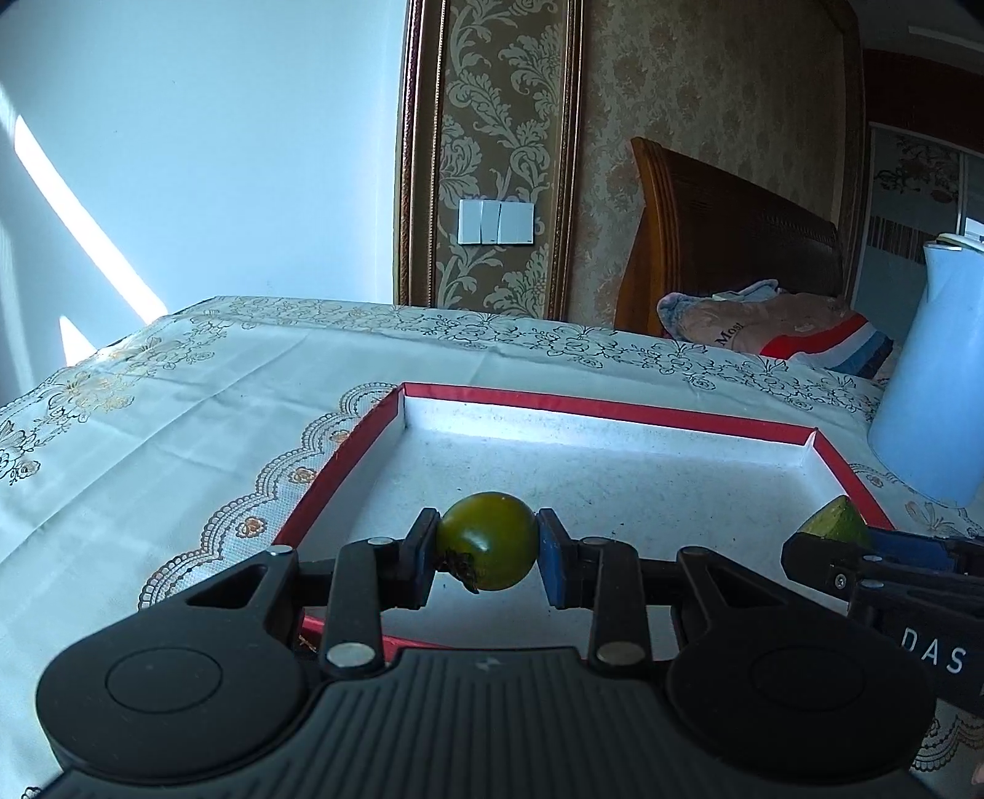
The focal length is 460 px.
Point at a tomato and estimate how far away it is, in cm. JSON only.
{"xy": [486, 533], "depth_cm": 13.1}
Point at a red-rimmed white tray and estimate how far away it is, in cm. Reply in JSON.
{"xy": [661, 481], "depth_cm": 27.7}
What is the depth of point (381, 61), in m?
0.637
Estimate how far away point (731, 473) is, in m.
0.285
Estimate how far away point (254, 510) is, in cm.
23.2
